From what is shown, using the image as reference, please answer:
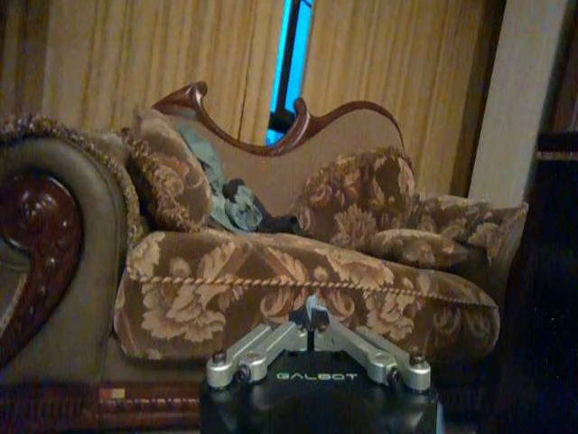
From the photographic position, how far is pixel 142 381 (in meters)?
0.761

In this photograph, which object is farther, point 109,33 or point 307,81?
point 307,81

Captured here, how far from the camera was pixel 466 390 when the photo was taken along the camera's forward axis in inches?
41.90

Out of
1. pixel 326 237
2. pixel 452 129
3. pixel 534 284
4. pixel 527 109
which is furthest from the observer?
pixel 452 129

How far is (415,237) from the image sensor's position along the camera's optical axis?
1.261 metres

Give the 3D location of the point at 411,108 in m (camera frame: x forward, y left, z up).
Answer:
(2.797, -1.138, 0.800)

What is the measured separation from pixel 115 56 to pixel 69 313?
1.678 meters

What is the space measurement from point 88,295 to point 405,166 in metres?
1.640

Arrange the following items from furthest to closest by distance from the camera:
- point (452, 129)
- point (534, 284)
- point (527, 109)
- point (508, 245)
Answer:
1. point (452, 129)
2. point (527, 109)
3. point (508, 245)
4. point (534, 284)

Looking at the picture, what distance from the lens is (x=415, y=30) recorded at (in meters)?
2.670

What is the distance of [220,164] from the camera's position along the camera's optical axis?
1.482 m

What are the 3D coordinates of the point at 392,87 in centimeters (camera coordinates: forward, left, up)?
(267.5, -91.5, 91.4)

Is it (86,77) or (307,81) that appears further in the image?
(307,81)

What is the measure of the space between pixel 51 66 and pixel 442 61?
3.147 m

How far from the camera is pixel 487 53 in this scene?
298.5 cm

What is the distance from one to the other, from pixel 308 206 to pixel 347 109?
74.8 cm

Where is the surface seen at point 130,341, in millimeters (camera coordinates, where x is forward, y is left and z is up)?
(672, 372, -208)

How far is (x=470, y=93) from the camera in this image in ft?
9.857

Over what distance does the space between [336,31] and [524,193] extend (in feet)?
5.871

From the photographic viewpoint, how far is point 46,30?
175.2 centimetres

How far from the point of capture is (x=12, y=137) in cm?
59.5

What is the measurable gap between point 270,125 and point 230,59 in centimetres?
48.9

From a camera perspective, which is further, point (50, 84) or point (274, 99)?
point (274, 99)
